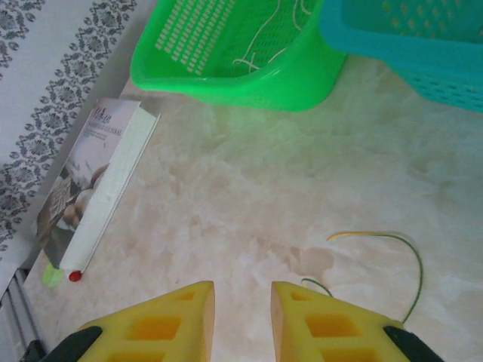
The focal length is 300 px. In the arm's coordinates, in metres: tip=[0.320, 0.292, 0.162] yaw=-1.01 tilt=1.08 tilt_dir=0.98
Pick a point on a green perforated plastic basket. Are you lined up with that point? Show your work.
Green perforated plastic basket: at (210, 50)
Going straight down, the gripper lands at: (376, 317)
Gap right in the image ≈ -0.143 m
Gap up in the image ≈ 0.345 m
Image right, in the arm's axes = (cos(yaw), sin(yaw)) = (cos(-1.01), sin(-1.01)) = (0.532, -0.847)
Image up, in the arm's axes = (-sin(yaw), cos(yaw)) = (0.847, 0.532)
Move = gap right × image right + gap up × image up = -0.143 × (0.532, -0.847) + 0.345 × (0.847, 0.532) = (0.216, 0.305) m
Goal = tip + move = (0.320, 0.292) + (0.216, 0.305) = (0.536, 0.597) m
Length of the move = √(0.216² + 0.305²) = 0.374 m
Lined up (within 0.02 m)? 0.374 ≥ 0.02, so no
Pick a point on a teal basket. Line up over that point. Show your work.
Teal basket: at (428, 39)
Going straight down, the gripper lands at: (376, 317)
Gap right in the image ≈ 0.074 m
Gap up in the image ≈ 0.107 m
Image right, in the arm's axes = (cos(yaw), sin(yaw)) = (cos(-1.01), sin(-1.01)) = (0.532, -0.847)
Image up, in the arm's axes = (-sin(yaw), cos(yaw)) = (0.847, 0.532)
Move = gap right × image right + gap up × image up = 0.074 × (0.532, -0.847) + 0.107 × (0.847, 0.532) = (0.130, -0.006) m
Goal = tip + move = (0.320, 0.292) + (0.130, -0.006) = (0.450, 0.286) m
Length of the move = √(0.130² + (-0.006)²) = 0.130 m
Lined up before the move (within 0.02 m)? 0.130 ≥ 0.02, so no
